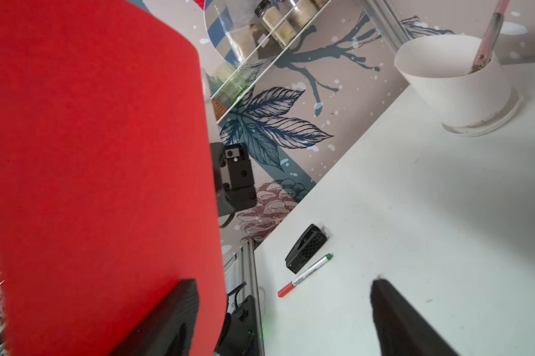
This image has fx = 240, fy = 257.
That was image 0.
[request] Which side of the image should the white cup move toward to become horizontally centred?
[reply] Left
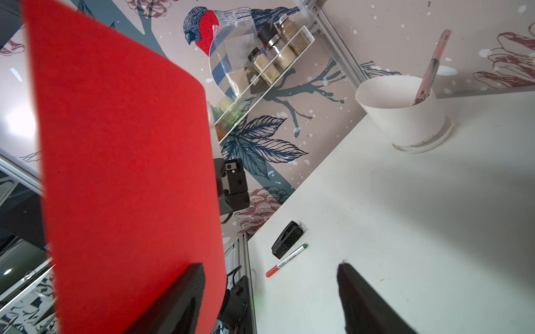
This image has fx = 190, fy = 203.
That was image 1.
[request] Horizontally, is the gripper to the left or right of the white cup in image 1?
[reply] Left
